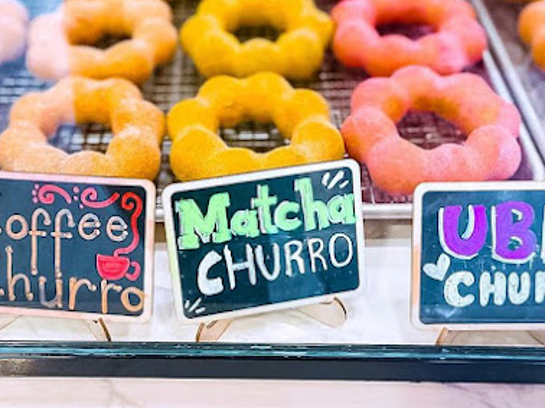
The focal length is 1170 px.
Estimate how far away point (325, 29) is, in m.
0.706
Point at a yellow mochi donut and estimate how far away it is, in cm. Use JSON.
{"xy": [250, 107], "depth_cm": 65.7}
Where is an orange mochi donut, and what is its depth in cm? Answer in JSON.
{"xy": [444, 103], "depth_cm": 65.3}
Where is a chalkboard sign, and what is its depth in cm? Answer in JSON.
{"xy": [264, 240], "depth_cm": 53.3}
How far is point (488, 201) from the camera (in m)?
0.519
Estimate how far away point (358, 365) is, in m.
0.540
